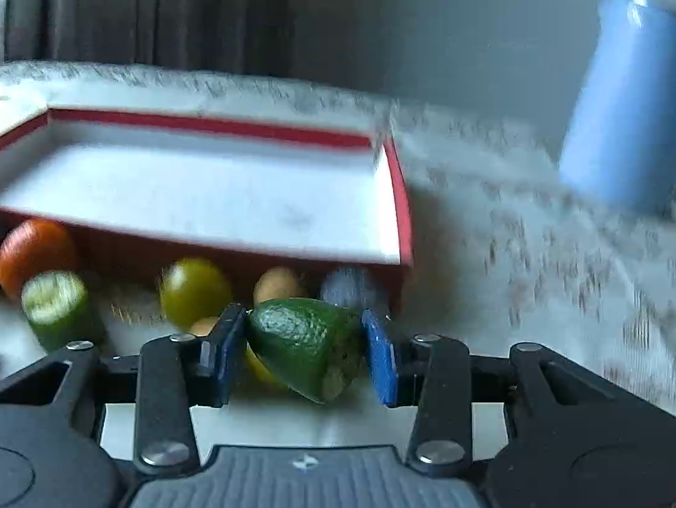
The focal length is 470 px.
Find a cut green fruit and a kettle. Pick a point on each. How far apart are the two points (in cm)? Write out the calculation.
Cut green fruit: pixel (309, 341), depth ≈ 12.4 cm
Kettle: pixel (628, 152), depth ≈ 39.0 cm
Gap in the image plane ≈ 34.1 cm
Depth gap = 39.0 − 12.4 = 26.6 cm
Total distance = √(gap in the image plane² + depth gap²) = √(34.1² + 26.6²) = 43.2 cm
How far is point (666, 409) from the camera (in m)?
0.177
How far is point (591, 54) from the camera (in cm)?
89.2
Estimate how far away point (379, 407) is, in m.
0.186
